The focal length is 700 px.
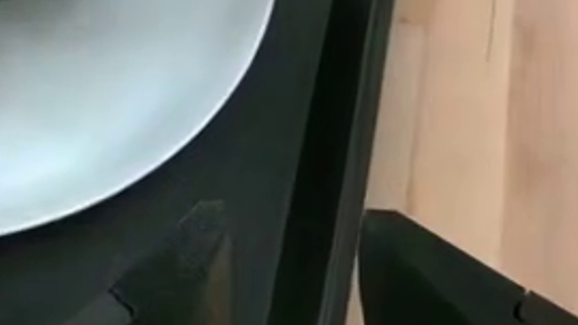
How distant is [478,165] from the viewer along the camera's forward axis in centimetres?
31.1

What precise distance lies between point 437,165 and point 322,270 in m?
0.082

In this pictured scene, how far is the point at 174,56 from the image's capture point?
0.259 m

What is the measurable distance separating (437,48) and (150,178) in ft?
0.491

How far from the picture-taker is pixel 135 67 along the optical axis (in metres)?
0.254

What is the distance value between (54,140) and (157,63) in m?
0.049

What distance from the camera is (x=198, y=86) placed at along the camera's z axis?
25.4 centimetres

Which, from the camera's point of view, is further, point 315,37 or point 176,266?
point 315,37

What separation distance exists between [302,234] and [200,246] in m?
0.178

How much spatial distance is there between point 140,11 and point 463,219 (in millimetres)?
158

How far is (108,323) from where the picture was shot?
6.7 cm

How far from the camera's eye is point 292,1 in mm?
299

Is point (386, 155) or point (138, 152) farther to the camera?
point (386, 155)

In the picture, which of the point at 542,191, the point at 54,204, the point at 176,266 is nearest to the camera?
the point at 176,266

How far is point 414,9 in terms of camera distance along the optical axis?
32.2 centimetres

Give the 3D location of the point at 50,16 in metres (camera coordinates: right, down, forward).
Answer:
(-0.089, -0.054, 0.249)

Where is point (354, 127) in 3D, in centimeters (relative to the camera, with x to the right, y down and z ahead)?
(2.5, -1.4, 27.3)

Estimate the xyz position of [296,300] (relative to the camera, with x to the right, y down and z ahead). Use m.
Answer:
(0.002, 0.049, 0.252)

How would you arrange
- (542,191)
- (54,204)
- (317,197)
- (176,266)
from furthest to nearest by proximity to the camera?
(542,191) → (317,197) → (54,204) → (176,266)

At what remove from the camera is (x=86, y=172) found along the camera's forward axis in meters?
0.233

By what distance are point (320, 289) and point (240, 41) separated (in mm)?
95

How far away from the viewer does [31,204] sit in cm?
22.2

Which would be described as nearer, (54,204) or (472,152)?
(54,204)
